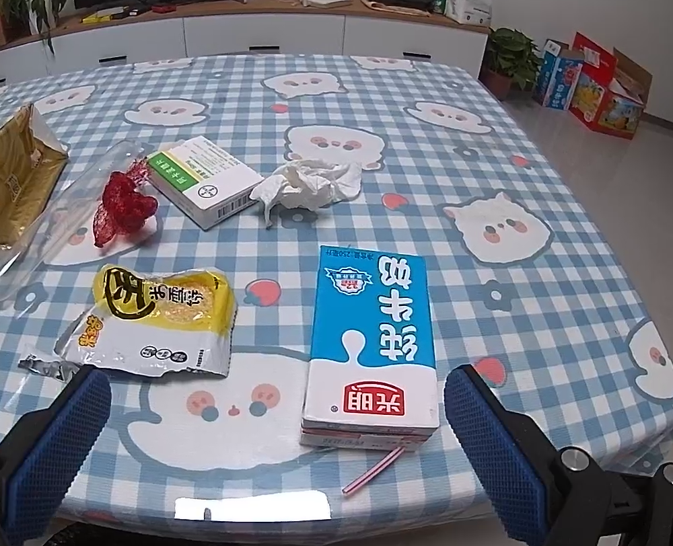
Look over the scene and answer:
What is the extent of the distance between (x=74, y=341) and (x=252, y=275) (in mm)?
127

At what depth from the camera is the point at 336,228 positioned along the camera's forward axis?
12.63 inches

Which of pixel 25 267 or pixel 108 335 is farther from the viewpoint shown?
pixel 25 267

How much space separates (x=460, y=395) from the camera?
0.10 m

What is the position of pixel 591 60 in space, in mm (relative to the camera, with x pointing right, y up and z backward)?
(1284, 991, -1544)

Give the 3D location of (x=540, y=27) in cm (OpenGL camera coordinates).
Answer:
(102.4, 114.4, -156.8)

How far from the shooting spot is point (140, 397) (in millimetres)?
212

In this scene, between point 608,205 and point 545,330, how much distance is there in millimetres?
1314

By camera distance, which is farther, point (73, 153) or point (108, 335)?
point (73, 153)

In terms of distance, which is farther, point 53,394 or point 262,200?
point 262,200

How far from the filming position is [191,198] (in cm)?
29.5

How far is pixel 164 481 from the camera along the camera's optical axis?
7.19 inches

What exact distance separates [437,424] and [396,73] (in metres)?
0.52

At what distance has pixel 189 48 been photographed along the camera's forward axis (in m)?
1.26

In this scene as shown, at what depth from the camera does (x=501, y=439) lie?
0.08 m

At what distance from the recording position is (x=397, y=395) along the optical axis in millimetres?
189

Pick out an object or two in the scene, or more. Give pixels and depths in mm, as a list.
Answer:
- blue milk carton (373,348): 206 mm
- pink straw (375,469): 192 mm
- yellow snack wrapper (156,321): 236 mm
- crumpled tissue (311,185): 290 mm
- green-and-white medicine box (203,181): 309 mm

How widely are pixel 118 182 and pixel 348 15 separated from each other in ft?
4.23
